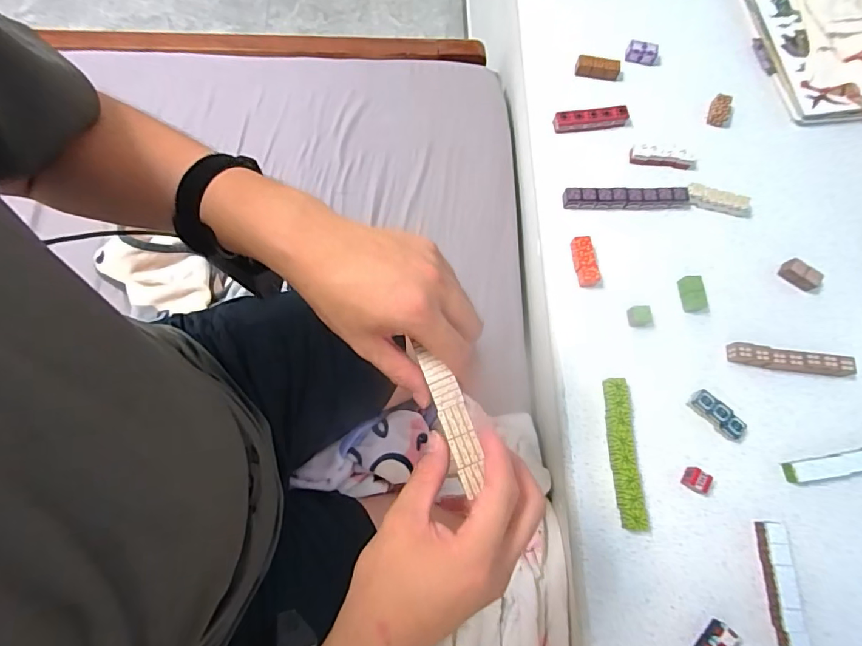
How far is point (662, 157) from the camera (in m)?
0.63
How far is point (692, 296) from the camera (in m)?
0.58
